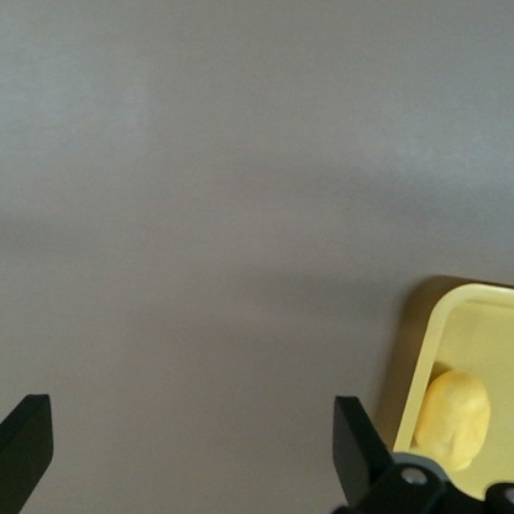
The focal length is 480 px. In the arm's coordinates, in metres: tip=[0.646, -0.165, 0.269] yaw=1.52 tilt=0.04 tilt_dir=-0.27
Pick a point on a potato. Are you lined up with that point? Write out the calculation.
Potato: pixel (455, 417)
Where the gripper would land: (214, 278)
Gap right in the image ≈ 0.203 m
Gap up in the image ≈ -0.119 m
Image right, in the arm's axes = (cos(yaw), sin(yaw)) = (cos(1.52), sin(1.52)) = (0.051, 0.999)
Image up, in the arm's axes = (-sin(yaw), cos(yaw)) = (-0.999, 0.051)
Move = gap right × image right + gap up × image up = 0.203 × (0.051, 0.999) + (-0.119) × (-0.999, 0.051) = (0.129, 0.197) m
Goal = tip + move = (0.646, -0.165) + (0.129, 0.197) = (0.775, 0.032) m
Length of the move = √(0.129² + 0.197²) = 0.235 m
Lined up (within 0.02 m)? 0.235 ≥ 0.02, so no
